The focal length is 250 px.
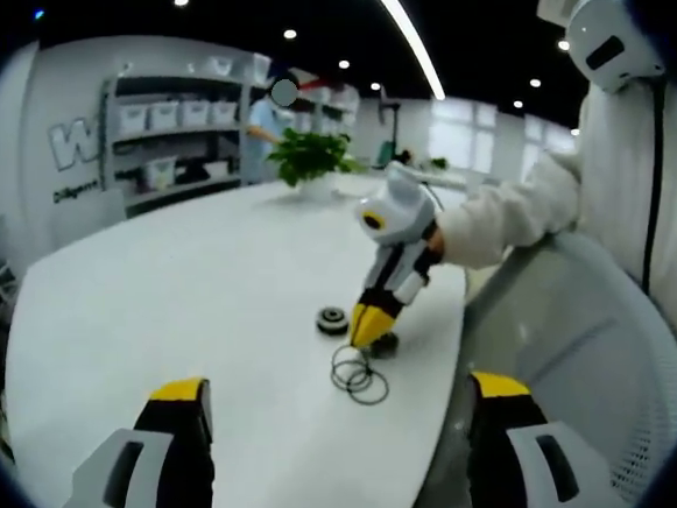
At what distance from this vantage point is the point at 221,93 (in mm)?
2200

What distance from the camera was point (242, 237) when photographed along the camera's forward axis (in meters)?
0.601

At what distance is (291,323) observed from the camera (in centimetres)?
31.6

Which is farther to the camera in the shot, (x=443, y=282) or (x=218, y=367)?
(x=443, y=282)

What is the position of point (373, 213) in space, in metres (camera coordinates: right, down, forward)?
(0.037, -0.043, 0.260)

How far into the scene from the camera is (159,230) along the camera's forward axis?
2.121 feet

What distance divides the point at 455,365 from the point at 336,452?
0.174 m

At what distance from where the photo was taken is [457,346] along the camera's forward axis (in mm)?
283

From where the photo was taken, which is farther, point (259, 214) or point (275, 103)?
point (275, 103)

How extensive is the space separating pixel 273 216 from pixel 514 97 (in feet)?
18.312

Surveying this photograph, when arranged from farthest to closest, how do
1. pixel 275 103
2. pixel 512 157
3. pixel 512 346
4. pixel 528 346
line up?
pixel 512 157 → pixel 275 103 → pixel 512 346 → pixel 528 346

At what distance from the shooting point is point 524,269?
29.1 cm

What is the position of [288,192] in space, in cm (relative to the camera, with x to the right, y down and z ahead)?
(-24.9, -30.8, 120.0)

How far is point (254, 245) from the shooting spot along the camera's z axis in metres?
0.557

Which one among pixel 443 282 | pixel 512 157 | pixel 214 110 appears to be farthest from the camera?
pixel 512 157

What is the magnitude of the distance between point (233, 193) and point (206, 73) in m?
1.610

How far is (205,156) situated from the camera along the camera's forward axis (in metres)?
2.491

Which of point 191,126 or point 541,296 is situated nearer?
point 541,296

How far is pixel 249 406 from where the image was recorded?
195 mm

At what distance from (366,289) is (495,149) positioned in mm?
5452

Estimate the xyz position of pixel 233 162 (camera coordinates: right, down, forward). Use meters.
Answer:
(-1.277, -1.135, 2.707)

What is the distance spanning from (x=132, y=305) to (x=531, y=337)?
574mm

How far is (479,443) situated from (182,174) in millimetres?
2665
